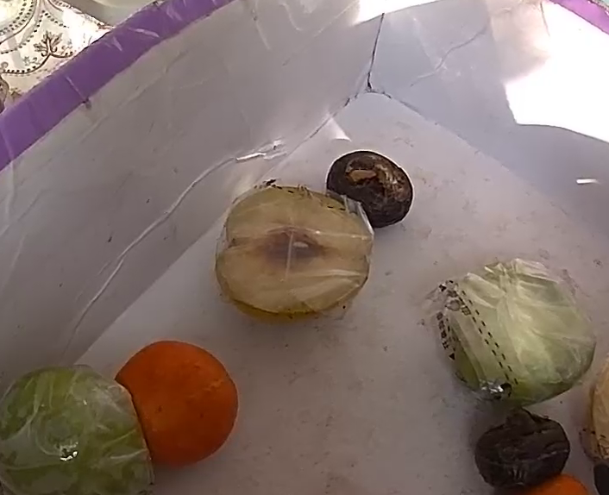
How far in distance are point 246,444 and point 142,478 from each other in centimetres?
4.9

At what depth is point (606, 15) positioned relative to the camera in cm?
20.9

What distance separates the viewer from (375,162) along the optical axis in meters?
0.25

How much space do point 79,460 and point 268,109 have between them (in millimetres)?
172

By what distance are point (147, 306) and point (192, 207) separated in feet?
0.16

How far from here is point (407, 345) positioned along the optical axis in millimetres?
225

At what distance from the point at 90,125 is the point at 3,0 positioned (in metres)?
1.05

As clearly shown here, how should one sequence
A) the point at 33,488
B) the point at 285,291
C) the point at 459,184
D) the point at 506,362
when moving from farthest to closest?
the point at 459,184
the point at 285,291
the point at 506,362
the point at 33,488

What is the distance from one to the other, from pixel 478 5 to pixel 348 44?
0.07 metres

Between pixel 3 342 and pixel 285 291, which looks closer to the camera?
pixel 3 342

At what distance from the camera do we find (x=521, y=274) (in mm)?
213

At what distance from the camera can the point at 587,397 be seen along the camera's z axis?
200 mm

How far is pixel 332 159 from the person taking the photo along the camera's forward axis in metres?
0.28

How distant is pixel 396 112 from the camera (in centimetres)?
30.7

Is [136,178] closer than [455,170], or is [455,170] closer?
[136,178]

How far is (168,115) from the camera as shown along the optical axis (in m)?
0.19

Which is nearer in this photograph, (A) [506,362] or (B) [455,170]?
(A) [506,362]

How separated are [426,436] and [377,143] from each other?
16.0 cm

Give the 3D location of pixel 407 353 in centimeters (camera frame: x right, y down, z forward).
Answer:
(4.5, 4.4, 22.3)

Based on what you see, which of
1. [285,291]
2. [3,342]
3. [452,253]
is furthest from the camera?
[452,253]

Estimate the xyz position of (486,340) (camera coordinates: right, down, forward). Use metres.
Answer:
(0.068, 0.031, 0.188)

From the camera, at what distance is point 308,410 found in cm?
20.4

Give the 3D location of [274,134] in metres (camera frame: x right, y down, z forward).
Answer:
(-0.013, -0.056, 0.260)
